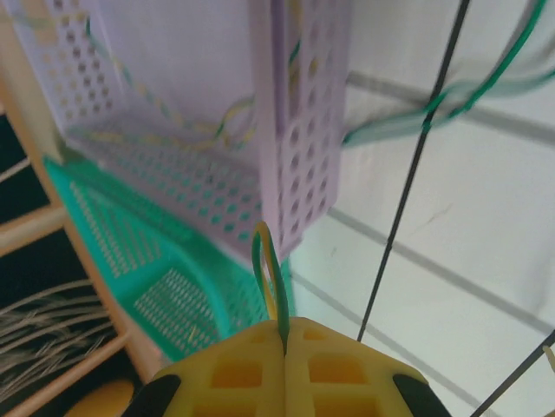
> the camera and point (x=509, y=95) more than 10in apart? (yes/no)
No.
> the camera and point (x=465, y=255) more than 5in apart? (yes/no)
Yes.
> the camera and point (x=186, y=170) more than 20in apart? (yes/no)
No.
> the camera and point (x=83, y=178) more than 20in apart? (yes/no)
No.
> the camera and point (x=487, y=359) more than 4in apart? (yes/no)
Yes.
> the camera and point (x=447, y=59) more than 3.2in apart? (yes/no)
Yes.
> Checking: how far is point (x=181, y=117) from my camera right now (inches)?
About 13.3in.
